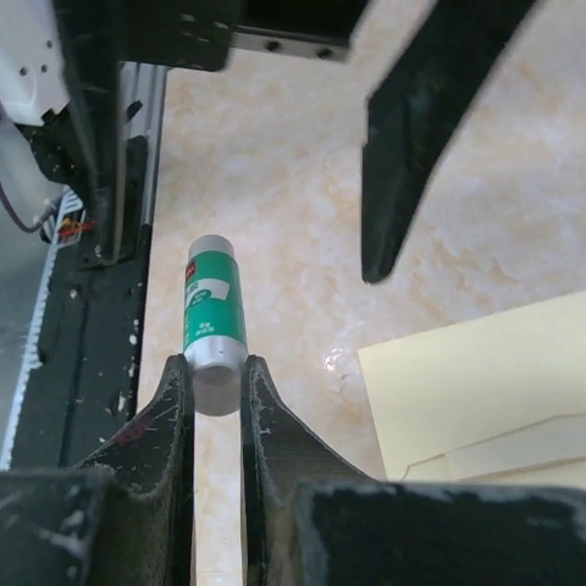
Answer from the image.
Between the envelope at column 564, row 368 and the green glue stick at column 213, row 307, what's the distance?
a: 29.0 centimeters
b: 17.4 centimeters
c: 48.3 centimeters
a: 29.0 centimeters
Do you know how wide the green glue stick at column 213, row 307 is? [cm]
1.8 centimeters
Please tell me the depth of the green glue stick at column 213, row 307 as seen from the camera.
a: 23.7 centimeters
b: 15.9 centimeters
c: 35.4 centimeters
b: 15.9 centimeters
